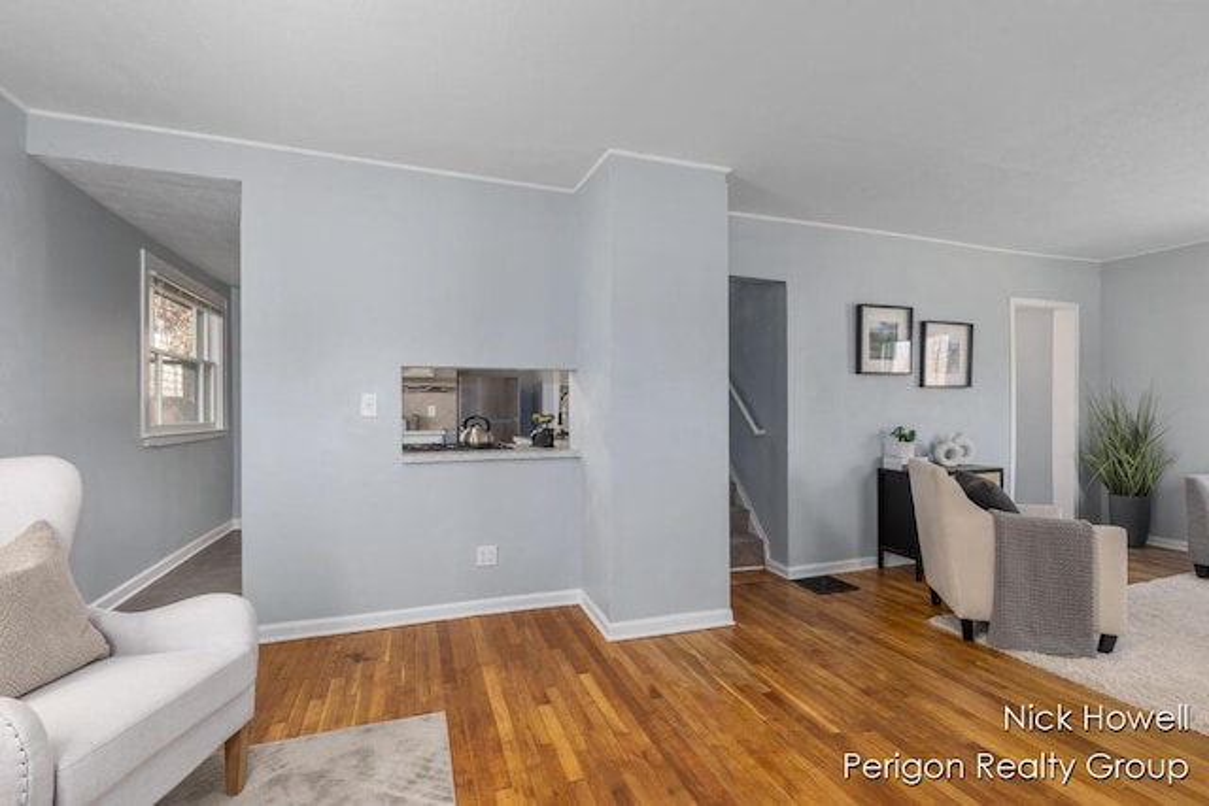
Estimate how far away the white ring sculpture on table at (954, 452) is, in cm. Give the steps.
Endpoints: (930, 450), (973, 450)
Actual span ≈ 31.4 cm
Span in the image = 973 − 930 = 43 px
Focal length ≈ 600 px
Distance from the camera = focal length × actual span ÷ span in the image = 600 × 31.4 ÷ 43 = 438.1 cm
